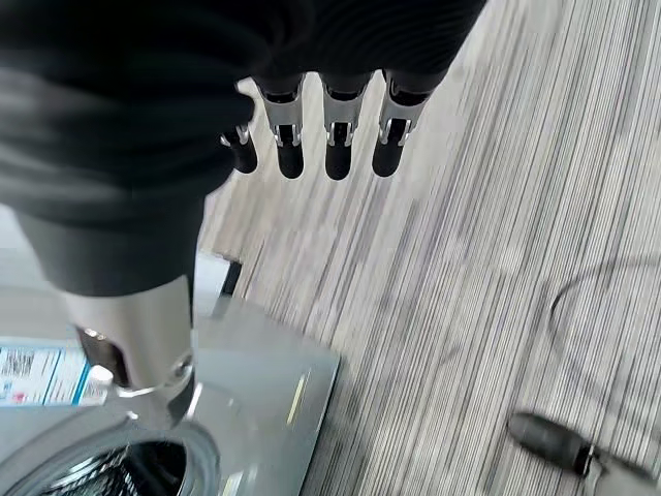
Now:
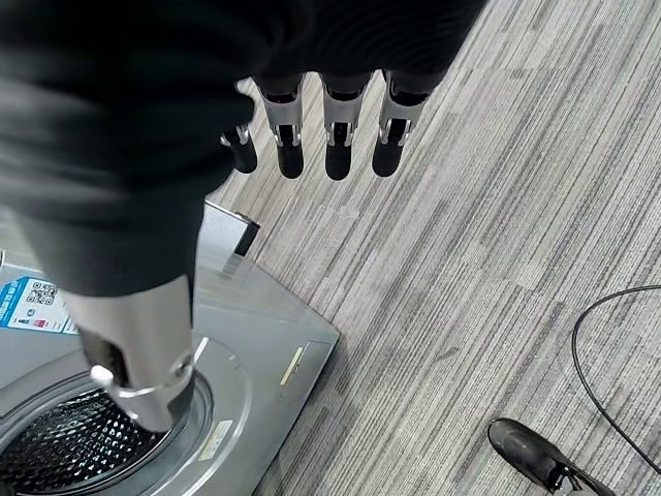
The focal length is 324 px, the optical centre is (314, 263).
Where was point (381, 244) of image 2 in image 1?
[364, 257]
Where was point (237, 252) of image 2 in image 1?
[224, 292]
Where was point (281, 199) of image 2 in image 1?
[259, 233]
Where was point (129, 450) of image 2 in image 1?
out of view
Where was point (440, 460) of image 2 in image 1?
[465, 472]
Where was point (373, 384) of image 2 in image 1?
[383, 404]
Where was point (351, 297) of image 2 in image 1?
[345, 316]
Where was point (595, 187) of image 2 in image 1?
[553, 160]
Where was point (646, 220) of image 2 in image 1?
[609, 184]
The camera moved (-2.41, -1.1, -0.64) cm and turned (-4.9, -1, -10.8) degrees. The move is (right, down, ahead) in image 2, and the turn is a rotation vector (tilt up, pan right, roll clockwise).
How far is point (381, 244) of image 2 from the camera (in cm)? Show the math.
Same point in image 1: (364, 257)
Lens distortion: small
Corrected for the turn = (364, 257) rotated by (4.9, 1, 10.8) degrees = (373, 239)
Disparity in x = 373 - 381 = -8 px, too small to triangulate
Depth ≈ 85.2 cm
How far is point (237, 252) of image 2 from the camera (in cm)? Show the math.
Same point in image 1: (224, 292)
Lens distortion: small
Corrected for the turn = (224, 292) rotated by (4.9, 1, 10.8) degrees = (229, 248)
Disparity in x = 229 - 237 = -8 px, too small to triangulate
Depth ≈ 110.6 cm
